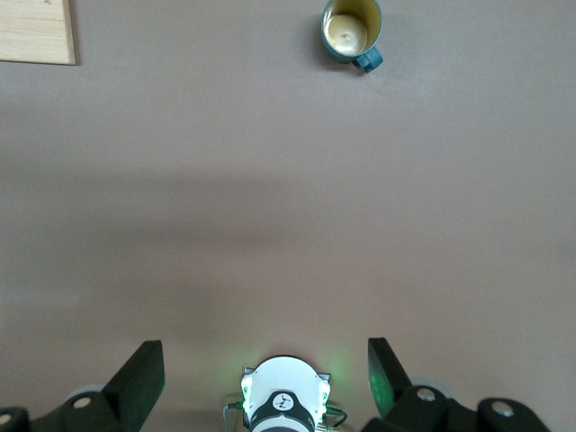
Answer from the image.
Input: Depth of the cup at (351,31) from the viewer? Answer in mm. Roughly is fine. Use a full sentence.
Output: From the lens, the cup at (351,31) is about 549 mm away.
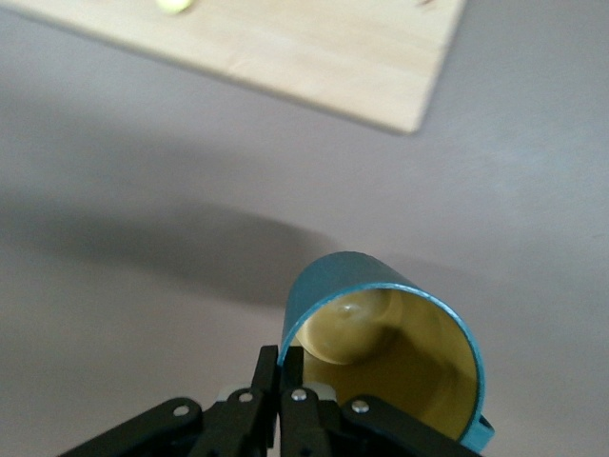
Input: Depth of the cup at (381,357) from the viewer? Answer in mm. Roughly is fine. Use a full sentence.
Output: From the lens, the cup at (381,357) is about 215 mm away.
